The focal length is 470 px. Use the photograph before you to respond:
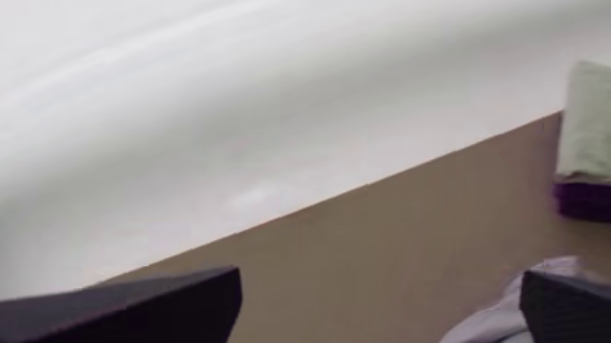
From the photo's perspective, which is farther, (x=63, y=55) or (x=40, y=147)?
(x=40, y=147)

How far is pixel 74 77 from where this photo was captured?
399 millimetres

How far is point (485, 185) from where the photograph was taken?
0.528 metres

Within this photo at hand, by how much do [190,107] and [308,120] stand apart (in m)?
0.139

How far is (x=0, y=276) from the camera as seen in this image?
0.516 metres

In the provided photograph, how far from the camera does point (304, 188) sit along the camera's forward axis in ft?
2.008

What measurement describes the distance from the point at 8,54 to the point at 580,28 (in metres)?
0.729

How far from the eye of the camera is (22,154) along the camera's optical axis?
0.426 meters

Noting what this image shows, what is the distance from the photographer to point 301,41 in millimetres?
467

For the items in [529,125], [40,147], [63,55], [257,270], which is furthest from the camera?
[529,125]

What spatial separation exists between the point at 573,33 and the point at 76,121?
66.6 centimetres

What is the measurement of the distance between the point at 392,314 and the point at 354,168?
0.764ft

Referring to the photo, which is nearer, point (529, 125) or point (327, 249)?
point (327, 249)

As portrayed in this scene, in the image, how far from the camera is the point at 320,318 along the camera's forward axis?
0.451 m

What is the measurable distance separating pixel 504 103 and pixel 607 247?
284 mm

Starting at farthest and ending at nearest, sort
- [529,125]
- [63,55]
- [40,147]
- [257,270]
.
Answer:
[529,125], [257,270], [40,147], [63,55]

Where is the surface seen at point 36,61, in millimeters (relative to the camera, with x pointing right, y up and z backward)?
(-247, 96, -372)

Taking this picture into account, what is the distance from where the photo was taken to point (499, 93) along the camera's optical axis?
2.073ft

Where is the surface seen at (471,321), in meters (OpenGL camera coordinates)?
(0.142, -0.133, -0.381)

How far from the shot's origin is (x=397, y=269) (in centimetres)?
47.5

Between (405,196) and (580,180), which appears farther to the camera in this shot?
(405,196)

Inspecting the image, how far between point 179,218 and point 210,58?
0.709ft

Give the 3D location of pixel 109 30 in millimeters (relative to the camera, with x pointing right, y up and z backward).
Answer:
(-178, 122, -383)
